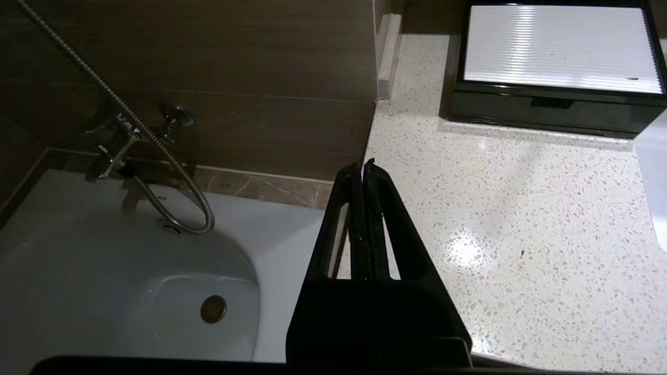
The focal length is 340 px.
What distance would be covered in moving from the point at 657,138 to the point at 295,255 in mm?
540

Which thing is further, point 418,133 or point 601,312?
point 418,133

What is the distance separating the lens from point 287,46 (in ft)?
1.401

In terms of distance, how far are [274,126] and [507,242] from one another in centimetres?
40.4

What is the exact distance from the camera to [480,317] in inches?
12.84

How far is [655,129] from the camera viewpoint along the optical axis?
0.406 meters

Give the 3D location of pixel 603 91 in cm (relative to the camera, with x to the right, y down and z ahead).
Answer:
(30.1, -10.9, 36.9)

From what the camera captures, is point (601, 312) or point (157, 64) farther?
point (157, 64)

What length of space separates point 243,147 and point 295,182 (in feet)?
0.445

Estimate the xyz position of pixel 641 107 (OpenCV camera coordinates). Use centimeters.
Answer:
(34.0, -9.0, 36.6)

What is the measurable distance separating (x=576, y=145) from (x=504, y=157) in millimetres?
89

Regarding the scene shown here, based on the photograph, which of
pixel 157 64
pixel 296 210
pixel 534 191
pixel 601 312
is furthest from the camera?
pixel 296 210

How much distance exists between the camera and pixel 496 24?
0.445 m

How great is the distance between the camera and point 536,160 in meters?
0.410

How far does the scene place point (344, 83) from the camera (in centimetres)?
46.1

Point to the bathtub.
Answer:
(131, 282)

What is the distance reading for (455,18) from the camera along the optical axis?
558 mm

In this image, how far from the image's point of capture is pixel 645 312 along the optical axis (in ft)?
0.995
